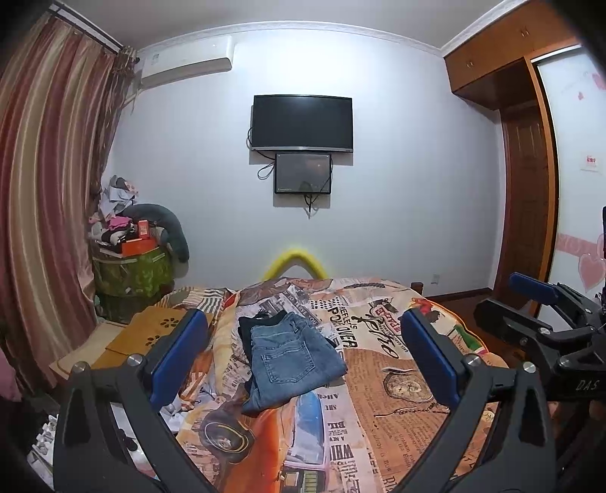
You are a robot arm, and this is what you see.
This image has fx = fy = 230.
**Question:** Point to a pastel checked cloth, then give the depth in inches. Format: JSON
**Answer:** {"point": null, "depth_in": null}

**Question:** Point to a dark garment, then give the depth in inches. Format: JSON
**Answer:** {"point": [252, 322], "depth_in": 27.5}

**Question:** Which of pixel (197, 374) and pixel (424, 177) is at the greater distance from the camera? Format: JSON
**Answer:** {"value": "pixel (424, 177)"}

**Question:** Locate the printed bedspread and estimate the distance from the camera (inches). Format: JSON
**Answer:** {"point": [398, 383], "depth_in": 17.6}

**Question:** farther from camera: pixel (249, 382) than pixel (460, 166)? Format: JSON
**Answer:** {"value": false}

**Question:** Give me the range from the camera to the TV at (303, 123). In inches, please. Format: JSON
**Answer:** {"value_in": 58.3}

